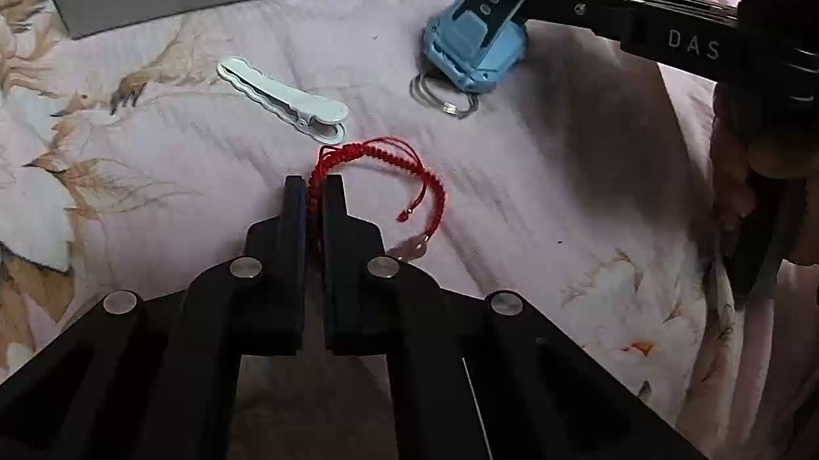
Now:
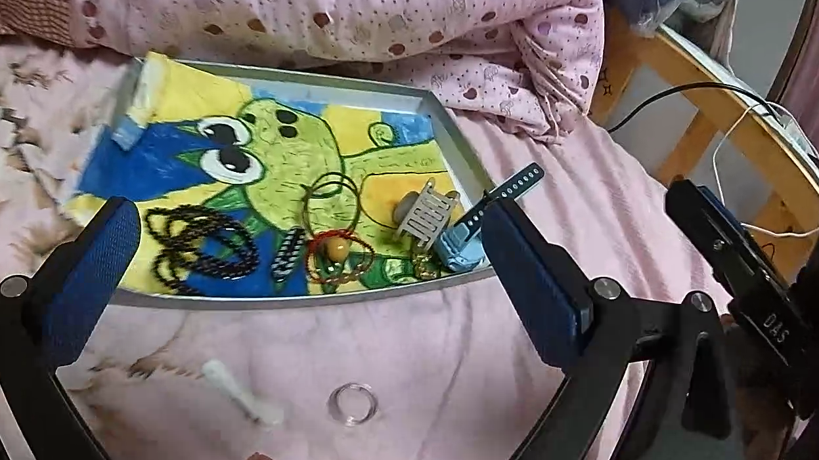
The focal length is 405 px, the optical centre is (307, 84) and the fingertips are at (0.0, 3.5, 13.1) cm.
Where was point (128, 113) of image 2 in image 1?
out of view
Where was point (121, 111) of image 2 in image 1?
out of view
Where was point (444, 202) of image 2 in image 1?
out of view
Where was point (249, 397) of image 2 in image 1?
[291, 93]
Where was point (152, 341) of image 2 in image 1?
[140, 56]
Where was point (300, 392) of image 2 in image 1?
[367, 77]
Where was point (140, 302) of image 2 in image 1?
[120, 17]
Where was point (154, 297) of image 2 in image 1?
out of view
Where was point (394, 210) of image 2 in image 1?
out of view
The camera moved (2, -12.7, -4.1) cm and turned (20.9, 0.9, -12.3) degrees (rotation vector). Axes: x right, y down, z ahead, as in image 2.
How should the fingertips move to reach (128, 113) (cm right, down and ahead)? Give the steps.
In image 1: out of view, so can't triangulate
Depth by eye ≈ 34.1 cm
Right of the camera ≈ -16.2 cm
Down from the camera ≈ 2.7 cm
From the fingertips = (right, down, depth) − fingertips = (-16.2, 2.7, 34.1) − (0.0, 3.5, 13.1) = (-16.2, -0.8, 21.0) cm
Would closing now pinch that exact spot? no
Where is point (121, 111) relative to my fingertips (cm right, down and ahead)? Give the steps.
In image 1: out of view, so can't triangulate
Depth by eye ≈ 33.0 cm
Right of the camera ≈ -16.4 cm
Down from the camera ≈ 2.4 cm
From the fingertips = (right, down, depth) − fingertips = (-16.4, 2.4, 33.0) − (0.0, 3.5, 13.1) = (-16.4, -1.1, 19.9) cm
Would closing now pinch that exact spot? no
